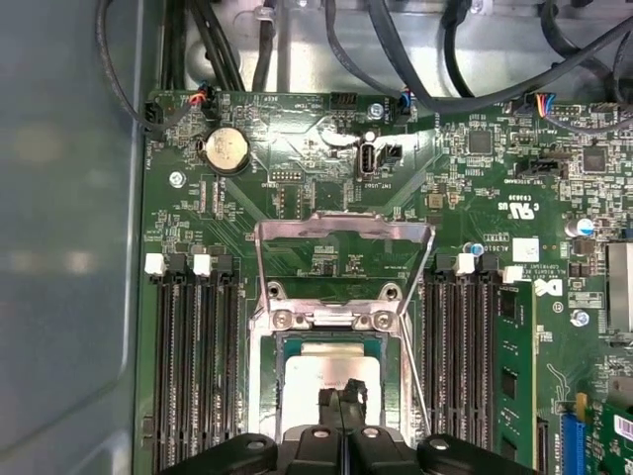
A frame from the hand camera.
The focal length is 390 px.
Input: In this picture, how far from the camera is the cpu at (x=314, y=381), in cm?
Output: It's roughly 17.6cm from the lens.
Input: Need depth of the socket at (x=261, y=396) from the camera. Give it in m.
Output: I'd say 0.181m.
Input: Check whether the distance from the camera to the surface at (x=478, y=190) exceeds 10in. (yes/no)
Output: no
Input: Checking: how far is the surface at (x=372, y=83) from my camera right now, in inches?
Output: I'd say 7.7in.
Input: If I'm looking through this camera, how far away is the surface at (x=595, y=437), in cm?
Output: The depth is 16.9cm.
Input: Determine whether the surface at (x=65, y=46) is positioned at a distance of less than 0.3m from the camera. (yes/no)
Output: yes
